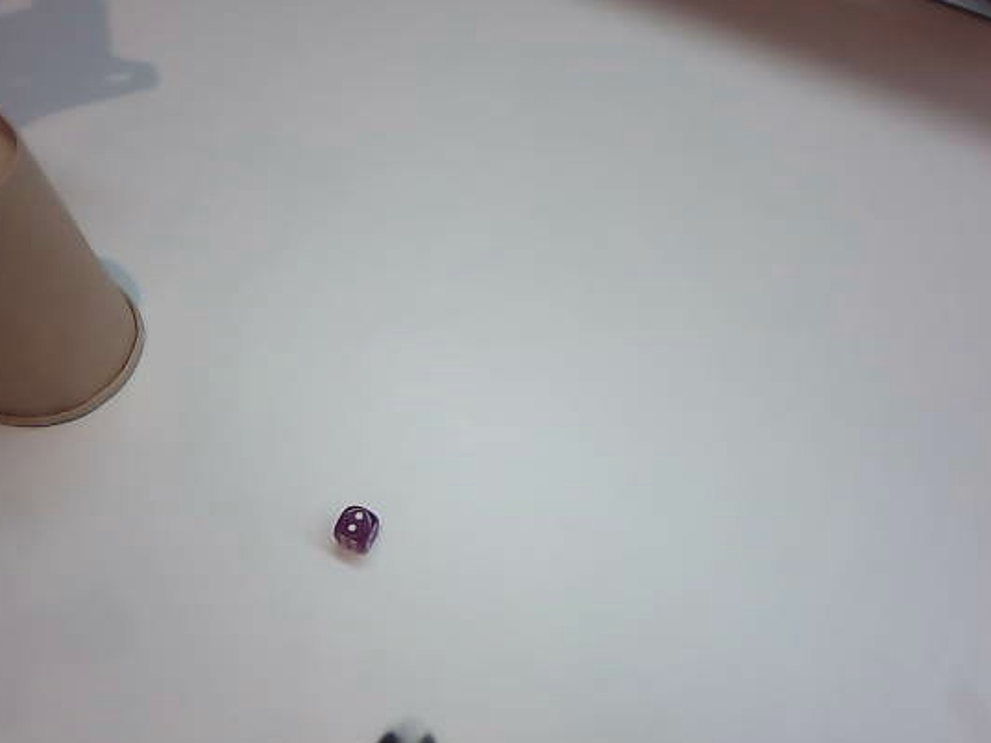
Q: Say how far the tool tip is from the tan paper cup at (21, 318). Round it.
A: 24 cm
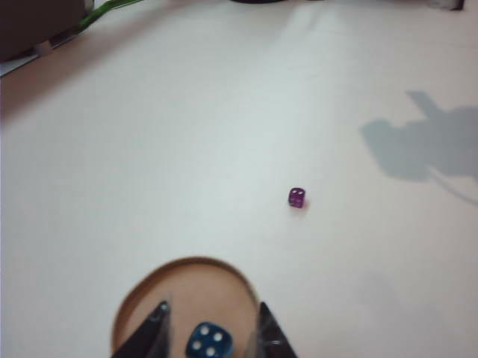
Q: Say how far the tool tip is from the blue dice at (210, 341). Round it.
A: 2 cm
